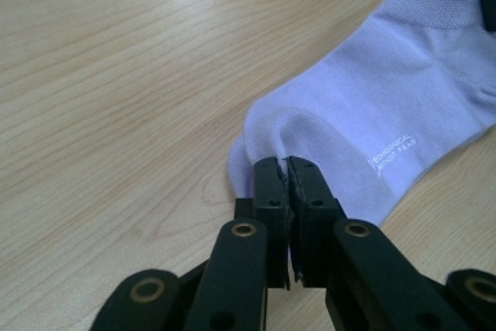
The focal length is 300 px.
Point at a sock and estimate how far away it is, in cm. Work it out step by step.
Position in the image: (415, 86)
Edge pixels: (323, 58), (422, 174)
Size in the image = sqrt((422 - 323)^2 + (174 - 58)^2) = 153 px
Real size ≈ 8.3 cm
Distance from the camera = focal length * real size / size in the image = 300 * 8.3 / 153 = 16.3 cm
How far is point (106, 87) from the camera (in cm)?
16.9
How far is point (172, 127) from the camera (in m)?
0.164
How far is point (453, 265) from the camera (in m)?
0.150
